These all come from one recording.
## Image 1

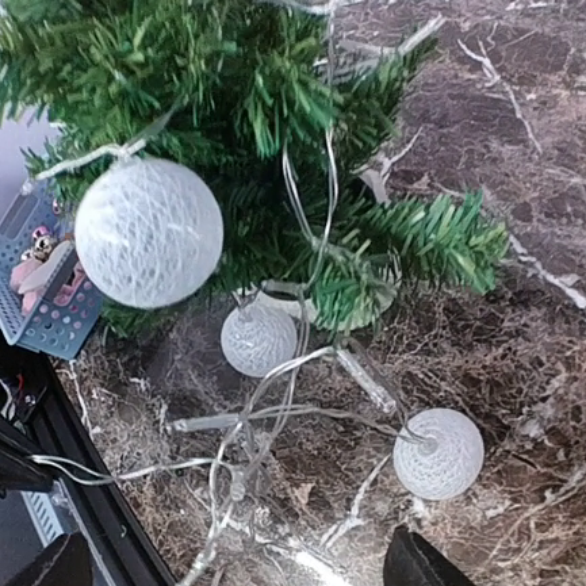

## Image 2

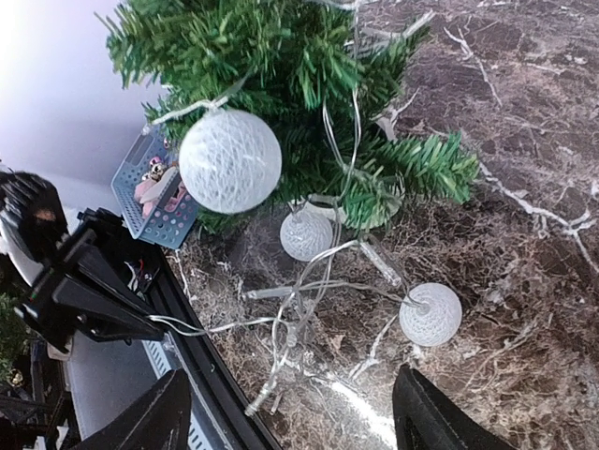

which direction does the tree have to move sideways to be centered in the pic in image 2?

Right

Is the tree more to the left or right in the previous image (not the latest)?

Left

